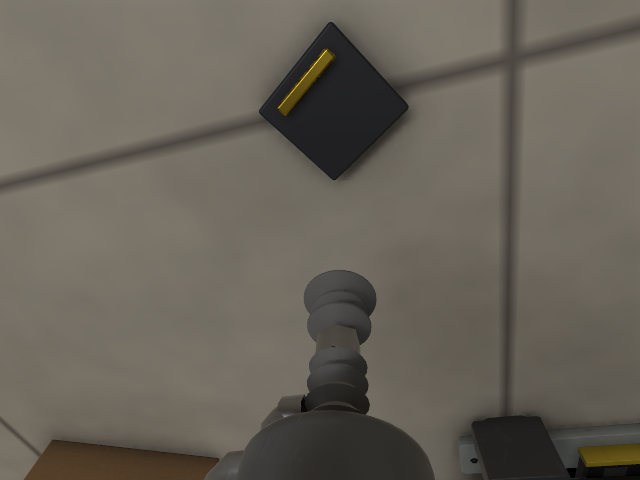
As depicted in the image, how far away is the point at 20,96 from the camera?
0.243 metres

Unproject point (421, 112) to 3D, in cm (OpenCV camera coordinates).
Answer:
(6.6, -8.2, 23.2)

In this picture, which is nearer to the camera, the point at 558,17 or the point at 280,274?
the point at 558,17

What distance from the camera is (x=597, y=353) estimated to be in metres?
0.328

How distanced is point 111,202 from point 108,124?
0.204 ft

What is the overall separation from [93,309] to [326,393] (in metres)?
0.338

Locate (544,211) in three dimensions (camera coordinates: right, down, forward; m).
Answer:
(0.163, -0.021, 0.261)

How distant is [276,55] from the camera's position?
0.220 m

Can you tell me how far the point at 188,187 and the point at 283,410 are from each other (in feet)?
0.718

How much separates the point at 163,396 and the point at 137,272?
173 millimetres

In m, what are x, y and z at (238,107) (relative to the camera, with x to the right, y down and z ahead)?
(-0.054, -0.088, 0.237)

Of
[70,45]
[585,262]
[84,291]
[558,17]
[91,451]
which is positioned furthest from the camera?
[91,451]

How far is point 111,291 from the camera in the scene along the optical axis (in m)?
0.328

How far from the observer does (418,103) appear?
0.229 metres

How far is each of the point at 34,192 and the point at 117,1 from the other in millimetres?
162

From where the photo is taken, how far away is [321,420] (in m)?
0.064

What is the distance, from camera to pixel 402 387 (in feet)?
1.212

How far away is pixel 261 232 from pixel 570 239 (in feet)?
0.776

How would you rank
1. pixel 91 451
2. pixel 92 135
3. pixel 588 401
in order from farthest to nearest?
pixel 91 451, pixel 588 401, pixel 92 135

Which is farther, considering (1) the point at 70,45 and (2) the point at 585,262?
(2) the point at 585,262

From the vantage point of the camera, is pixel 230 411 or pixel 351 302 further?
pixel 230 411

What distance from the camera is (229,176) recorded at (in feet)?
0.862

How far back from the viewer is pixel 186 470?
0.446 m
